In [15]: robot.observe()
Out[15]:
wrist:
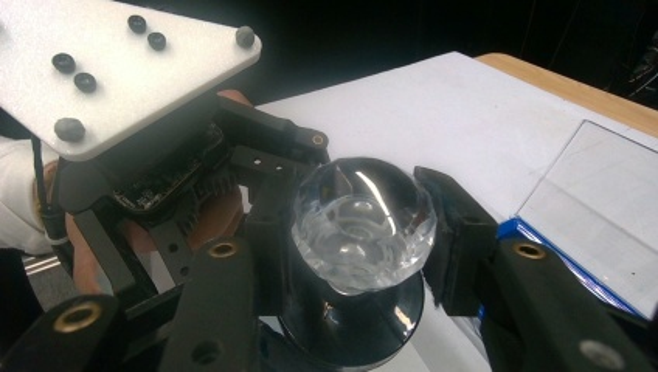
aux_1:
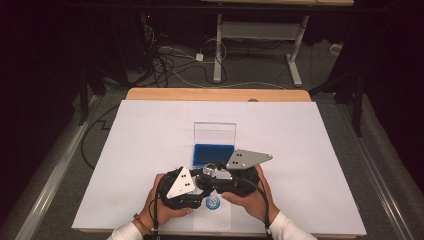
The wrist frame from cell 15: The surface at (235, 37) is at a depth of 3.9 inches.
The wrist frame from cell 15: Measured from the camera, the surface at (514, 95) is 17.1 inches away.
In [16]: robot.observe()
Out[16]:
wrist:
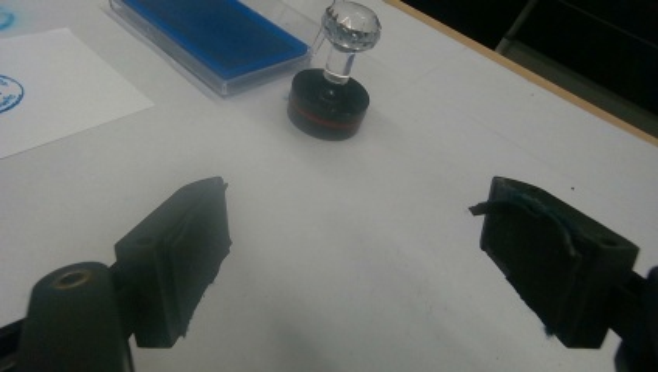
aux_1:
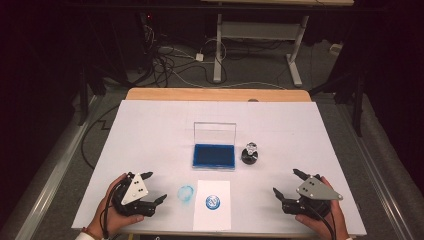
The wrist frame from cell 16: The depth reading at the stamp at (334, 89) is 8.4 inches.
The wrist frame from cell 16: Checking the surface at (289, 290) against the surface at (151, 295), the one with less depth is the surface at (151, 295).
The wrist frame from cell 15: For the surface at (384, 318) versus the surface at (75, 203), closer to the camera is the surface at (384, 318).
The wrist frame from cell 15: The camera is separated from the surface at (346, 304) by 3.8 inches.
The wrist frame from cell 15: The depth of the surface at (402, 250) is 3.2 inches.
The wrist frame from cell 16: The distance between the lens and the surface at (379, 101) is 10.7 inches.
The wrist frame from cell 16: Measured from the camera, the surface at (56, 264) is 5.2 inches away.
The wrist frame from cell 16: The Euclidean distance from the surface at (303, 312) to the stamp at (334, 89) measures 5.4 inches.
